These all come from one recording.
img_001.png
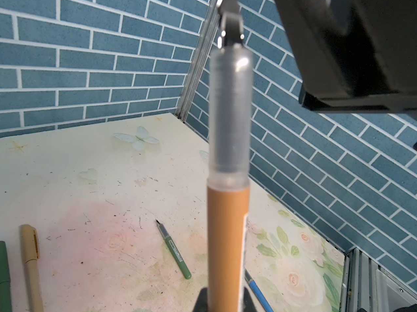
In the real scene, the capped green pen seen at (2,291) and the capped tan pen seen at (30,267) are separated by 3 centimetres, point to point.
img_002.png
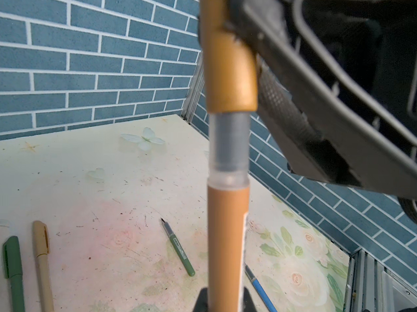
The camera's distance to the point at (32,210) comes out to 38 centimetres.
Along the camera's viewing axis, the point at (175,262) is 39 centimetres out.
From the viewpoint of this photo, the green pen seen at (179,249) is 41 centimetres away.
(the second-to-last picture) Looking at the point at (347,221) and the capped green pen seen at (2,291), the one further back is the point at (347,221).
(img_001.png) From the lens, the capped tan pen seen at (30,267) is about 30 centimetres away.
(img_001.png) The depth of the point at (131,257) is 37 centimetres.
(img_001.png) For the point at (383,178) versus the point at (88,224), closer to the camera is the point at (88,224).
